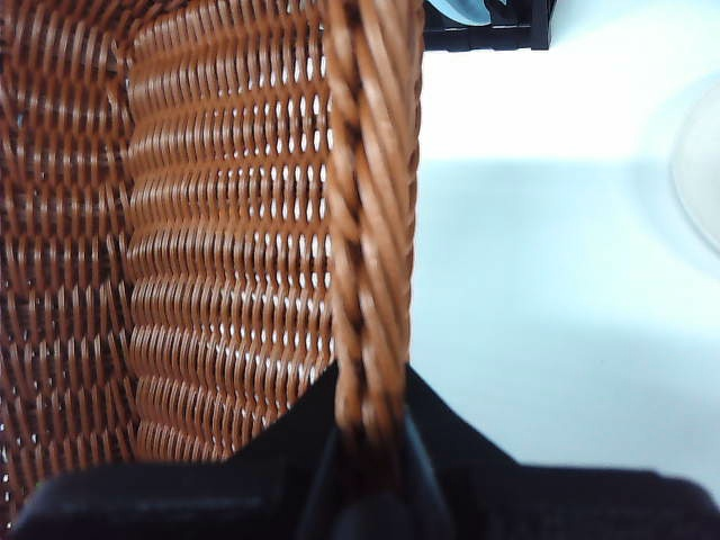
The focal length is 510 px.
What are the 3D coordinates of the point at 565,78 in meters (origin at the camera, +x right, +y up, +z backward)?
(0.169, 0.164, -0.438)

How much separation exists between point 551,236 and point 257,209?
248 mm

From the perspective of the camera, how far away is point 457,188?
0.423 metres

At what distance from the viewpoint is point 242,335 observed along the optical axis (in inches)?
8.19

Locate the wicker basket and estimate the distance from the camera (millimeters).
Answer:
[225,226], 213 millimeters

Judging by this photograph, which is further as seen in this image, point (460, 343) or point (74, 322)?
point (460, 343)

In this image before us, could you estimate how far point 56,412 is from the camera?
24.0cm

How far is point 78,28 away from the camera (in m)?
0.238

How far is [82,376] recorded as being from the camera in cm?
24.8

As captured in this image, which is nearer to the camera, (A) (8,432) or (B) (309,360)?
(B) (309,360)

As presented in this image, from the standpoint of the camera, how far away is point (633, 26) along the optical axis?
0.440 meters

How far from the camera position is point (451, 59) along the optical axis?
0.494 metres

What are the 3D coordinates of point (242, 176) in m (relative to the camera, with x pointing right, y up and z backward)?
(-0.052, 0.038, -0.208)

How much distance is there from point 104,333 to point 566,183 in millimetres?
330

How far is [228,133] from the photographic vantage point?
0.699ft

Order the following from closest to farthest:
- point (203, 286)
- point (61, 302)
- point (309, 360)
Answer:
point (309, 360)
point (203, 286)
point (61, 302)

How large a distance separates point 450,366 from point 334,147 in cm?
28.3

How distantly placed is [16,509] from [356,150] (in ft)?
0.814
